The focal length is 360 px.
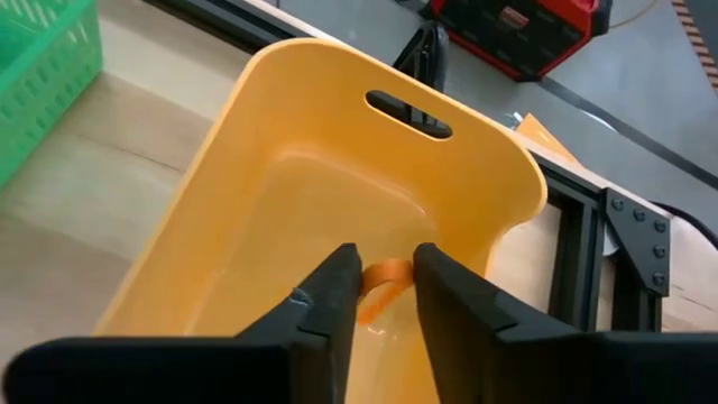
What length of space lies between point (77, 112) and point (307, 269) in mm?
148

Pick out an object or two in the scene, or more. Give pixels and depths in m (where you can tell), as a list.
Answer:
- yellow-orange basket [293,168]: 0.215 m
- orange rubber band [386,279]

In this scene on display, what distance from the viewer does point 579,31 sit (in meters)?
1.17

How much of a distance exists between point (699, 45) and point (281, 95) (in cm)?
266.3

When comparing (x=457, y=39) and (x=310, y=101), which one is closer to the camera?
(x=310, y=101)

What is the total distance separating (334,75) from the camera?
169 mm

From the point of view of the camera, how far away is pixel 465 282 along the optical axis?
0.260ft

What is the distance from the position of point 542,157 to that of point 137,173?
25.6 centimetres

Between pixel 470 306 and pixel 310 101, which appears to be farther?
pixel 310 101

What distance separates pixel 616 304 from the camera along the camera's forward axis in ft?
0.82

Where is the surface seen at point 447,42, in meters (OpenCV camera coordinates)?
(0.056, -0.098, 0.228)

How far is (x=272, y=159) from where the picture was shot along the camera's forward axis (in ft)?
0.69

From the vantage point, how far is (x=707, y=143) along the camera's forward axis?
1.73 metres

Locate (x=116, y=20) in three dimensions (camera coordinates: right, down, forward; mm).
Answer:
(-141, -104, 211)

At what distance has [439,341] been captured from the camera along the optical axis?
0.08 m

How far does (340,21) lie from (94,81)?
123.5 centimetres

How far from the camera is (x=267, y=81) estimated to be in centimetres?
15.6

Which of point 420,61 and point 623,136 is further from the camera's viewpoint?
point 623,136
